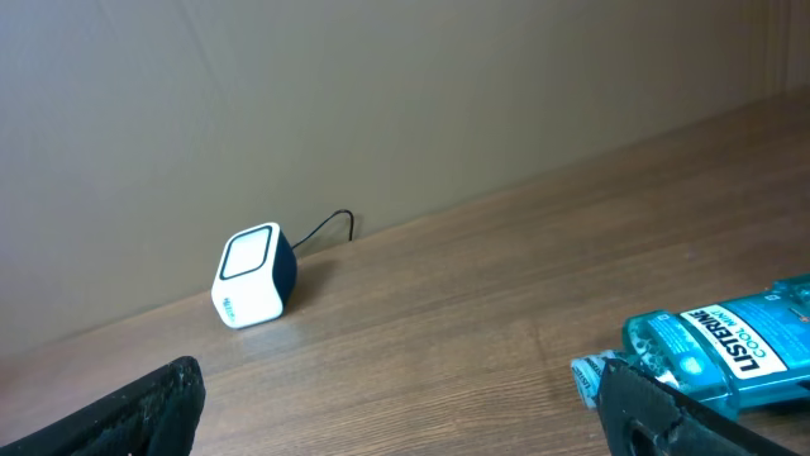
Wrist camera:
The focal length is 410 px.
**Sideways adjustment for the mouthwash bottle?**
18.3 centimeters right

**How far forward along the approach axis does the mouthwash bottle sit relative to the gripper's fingertips?**
11.0 centimeters

